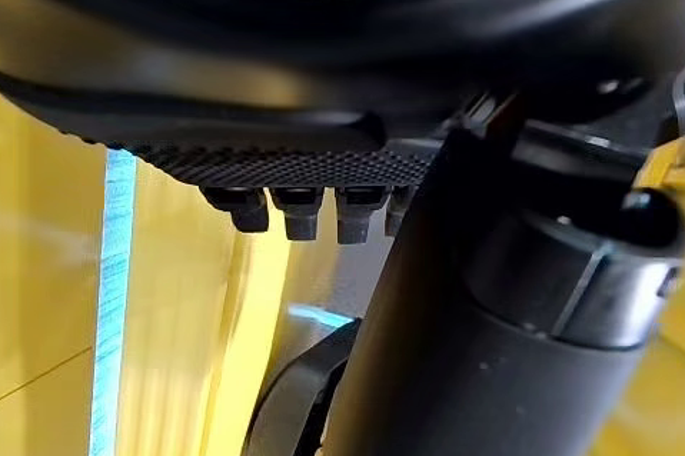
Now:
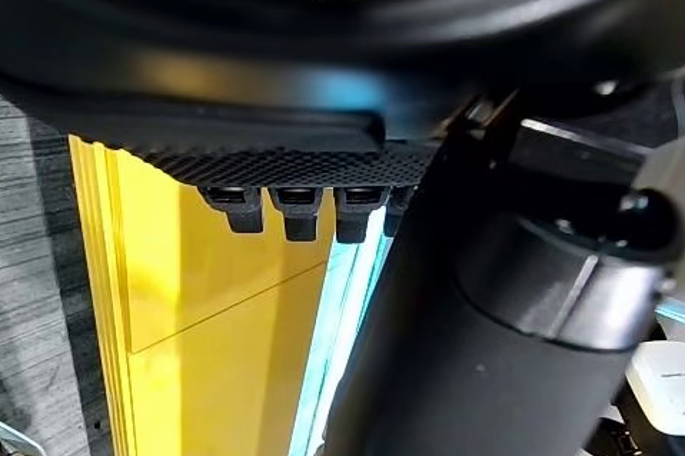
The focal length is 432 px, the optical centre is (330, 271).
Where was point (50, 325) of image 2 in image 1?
out of view
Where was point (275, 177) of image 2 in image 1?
on the gripper
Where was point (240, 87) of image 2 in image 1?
on the gripper
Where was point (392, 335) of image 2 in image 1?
on the gripper
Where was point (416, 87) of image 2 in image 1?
on the gripper
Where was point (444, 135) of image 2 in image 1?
on the gripper
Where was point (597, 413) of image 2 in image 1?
on the gripper
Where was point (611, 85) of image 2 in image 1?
on the gripper
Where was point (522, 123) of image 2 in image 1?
on the gripper
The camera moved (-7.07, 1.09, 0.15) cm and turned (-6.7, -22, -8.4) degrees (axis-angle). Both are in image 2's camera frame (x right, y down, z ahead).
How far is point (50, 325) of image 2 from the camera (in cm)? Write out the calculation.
Same point in image 1: out of view, so can't triangulate
Estimated depth ≈ 74.2 cm
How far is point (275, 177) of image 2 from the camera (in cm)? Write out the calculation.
Same point in image 1: it moves with the camera, so can't triangulate
Estimated depth ≈ 8.3 cm
